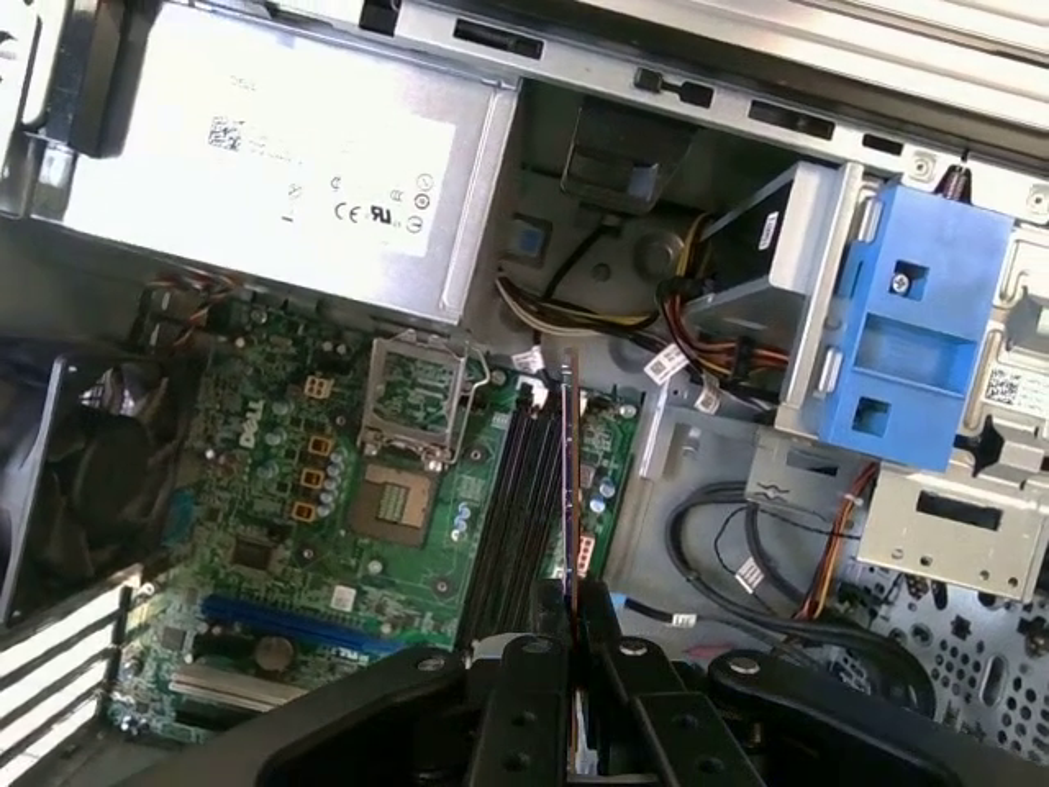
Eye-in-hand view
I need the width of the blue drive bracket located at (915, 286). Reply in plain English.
About 1.7in across.
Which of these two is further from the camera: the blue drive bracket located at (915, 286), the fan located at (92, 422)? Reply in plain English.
The fan is farther.
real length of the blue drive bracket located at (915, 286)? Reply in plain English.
It's about 3.2in long.
